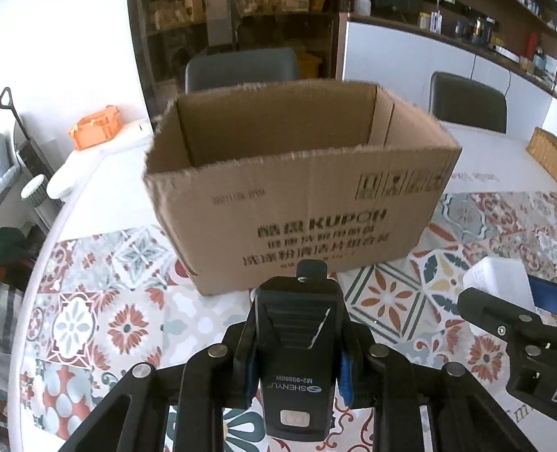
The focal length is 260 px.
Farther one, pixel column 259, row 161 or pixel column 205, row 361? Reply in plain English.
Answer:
That would be pixel column 259, row 161.
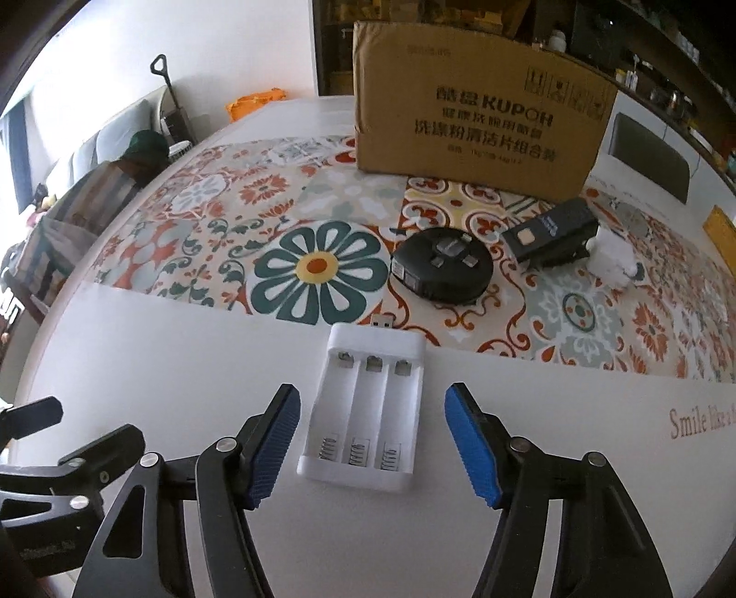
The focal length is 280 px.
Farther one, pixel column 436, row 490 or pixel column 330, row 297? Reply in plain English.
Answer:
That would be pixel column 330, row 297.
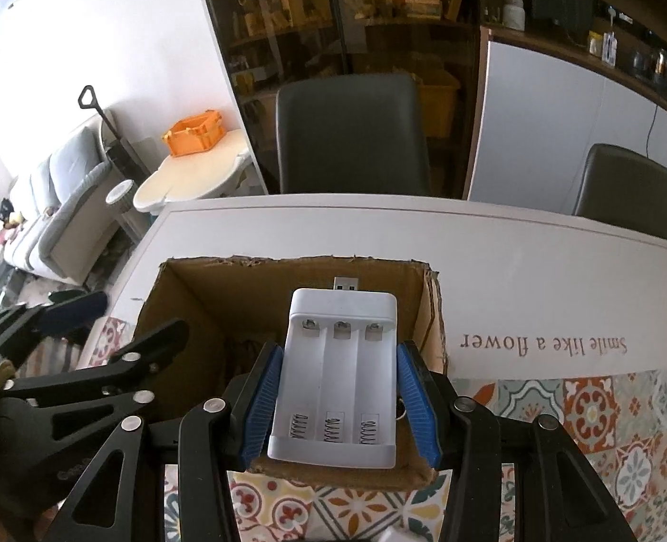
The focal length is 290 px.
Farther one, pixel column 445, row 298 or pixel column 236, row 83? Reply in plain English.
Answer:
That would be pixel column 236, row 83.
